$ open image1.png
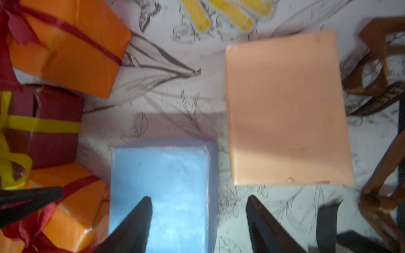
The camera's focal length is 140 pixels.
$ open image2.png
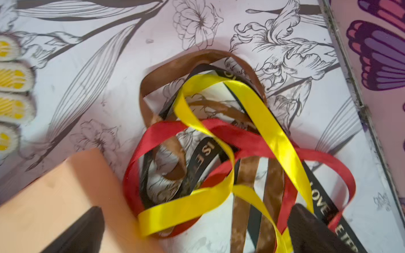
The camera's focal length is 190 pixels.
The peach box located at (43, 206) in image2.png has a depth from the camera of 0.160 m.
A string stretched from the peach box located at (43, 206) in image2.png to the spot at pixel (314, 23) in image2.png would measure 0.318 m.
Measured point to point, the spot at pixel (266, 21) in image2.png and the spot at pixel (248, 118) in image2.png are 0.107 m apart.
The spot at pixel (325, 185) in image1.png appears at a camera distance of 0.210 m.
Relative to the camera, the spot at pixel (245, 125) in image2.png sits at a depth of 0.217 m.
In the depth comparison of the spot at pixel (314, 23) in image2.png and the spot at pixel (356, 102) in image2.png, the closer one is the spot at pixel (314, 23) in image2.png.
